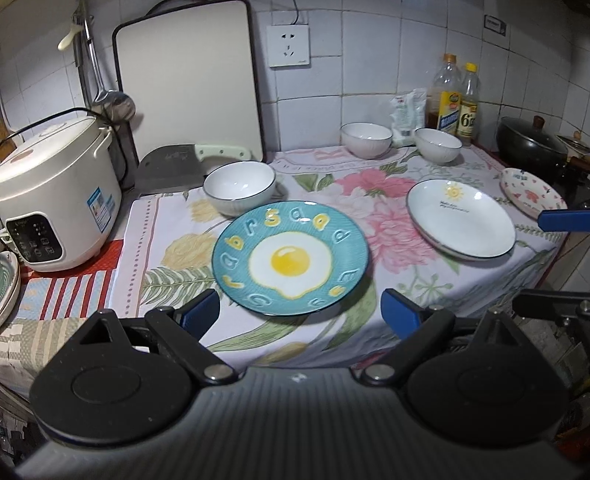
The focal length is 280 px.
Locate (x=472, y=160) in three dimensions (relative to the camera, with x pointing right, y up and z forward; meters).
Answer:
(0.461, 0.175, 0.603)

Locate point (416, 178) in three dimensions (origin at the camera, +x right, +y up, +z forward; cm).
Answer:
(24.7, 10.2, 52.9)

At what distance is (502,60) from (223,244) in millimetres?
953

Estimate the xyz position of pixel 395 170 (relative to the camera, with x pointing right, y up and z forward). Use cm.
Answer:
(21.0, 12.1, 55.2)

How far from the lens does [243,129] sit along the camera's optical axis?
0.517 meters

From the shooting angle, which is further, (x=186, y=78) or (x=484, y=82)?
(x=484, y=82)

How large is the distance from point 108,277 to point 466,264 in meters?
0.542

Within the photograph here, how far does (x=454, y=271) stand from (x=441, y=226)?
8.9cm

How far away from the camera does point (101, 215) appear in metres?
0.377

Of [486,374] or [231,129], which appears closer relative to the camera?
[486,374]

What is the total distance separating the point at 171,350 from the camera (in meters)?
0.071

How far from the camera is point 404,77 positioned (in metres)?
0.570

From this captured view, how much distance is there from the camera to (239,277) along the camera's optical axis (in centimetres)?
34.1

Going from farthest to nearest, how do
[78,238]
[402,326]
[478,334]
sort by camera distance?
[78,238] > [402,326] > [478,334]

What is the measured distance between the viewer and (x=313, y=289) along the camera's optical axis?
1.075 feet

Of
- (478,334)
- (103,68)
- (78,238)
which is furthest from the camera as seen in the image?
(103,68)

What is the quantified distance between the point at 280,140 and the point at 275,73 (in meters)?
0.156

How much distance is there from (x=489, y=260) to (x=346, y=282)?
22.1cm

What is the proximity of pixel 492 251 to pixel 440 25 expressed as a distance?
57.2 centimetres

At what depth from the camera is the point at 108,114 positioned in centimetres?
39.5

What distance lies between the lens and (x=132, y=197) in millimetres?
504

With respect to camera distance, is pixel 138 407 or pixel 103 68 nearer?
pixel 138 407

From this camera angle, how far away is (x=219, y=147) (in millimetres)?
505
